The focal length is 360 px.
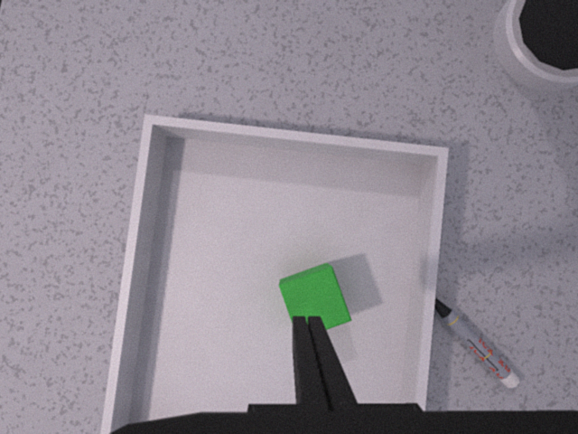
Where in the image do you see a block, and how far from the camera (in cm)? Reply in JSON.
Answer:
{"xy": [315, 296], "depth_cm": 24.5}

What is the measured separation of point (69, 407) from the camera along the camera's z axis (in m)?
0.281

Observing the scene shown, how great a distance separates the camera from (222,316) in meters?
0.282

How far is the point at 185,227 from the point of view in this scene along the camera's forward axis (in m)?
0.286

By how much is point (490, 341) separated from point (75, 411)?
328mm

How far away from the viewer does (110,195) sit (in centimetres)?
29.1

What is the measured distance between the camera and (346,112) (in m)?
0.295

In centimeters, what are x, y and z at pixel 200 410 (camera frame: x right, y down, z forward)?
(-6.9, 14.8, 27.8)

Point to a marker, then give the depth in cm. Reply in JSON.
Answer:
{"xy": [477, 344], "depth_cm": 27.4}

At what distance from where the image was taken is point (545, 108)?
29.6 cm

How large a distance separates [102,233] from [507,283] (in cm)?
32.3

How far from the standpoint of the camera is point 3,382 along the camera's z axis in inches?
11.10

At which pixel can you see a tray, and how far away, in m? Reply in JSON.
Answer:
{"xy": [256, 235], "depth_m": 0.286}

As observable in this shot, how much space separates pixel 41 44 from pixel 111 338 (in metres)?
0.247

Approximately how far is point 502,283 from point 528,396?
3.47 inches

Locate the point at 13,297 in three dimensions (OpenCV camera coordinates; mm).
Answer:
(-219, 63, 286)

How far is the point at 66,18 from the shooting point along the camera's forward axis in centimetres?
29.9
